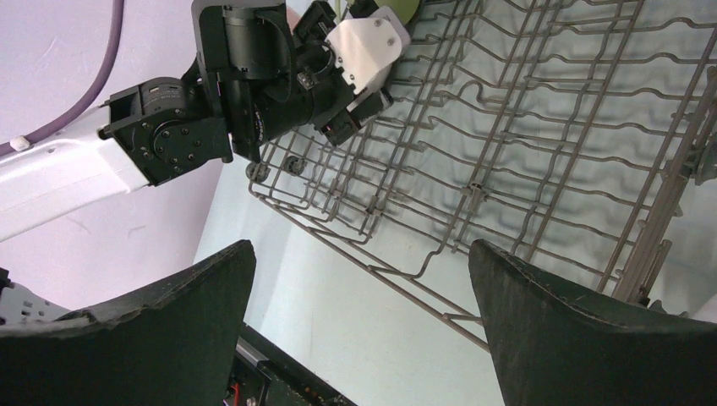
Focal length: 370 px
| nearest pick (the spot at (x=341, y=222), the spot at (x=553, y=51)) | The spot at (x=553, y=51) |
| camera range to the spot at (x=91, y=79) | 65.9 centimeters |
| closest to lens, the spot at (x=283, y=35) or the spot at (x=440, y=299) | The spot at (x=283, y=35) |
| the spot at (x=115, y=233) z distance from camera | 71.4 centimeters |
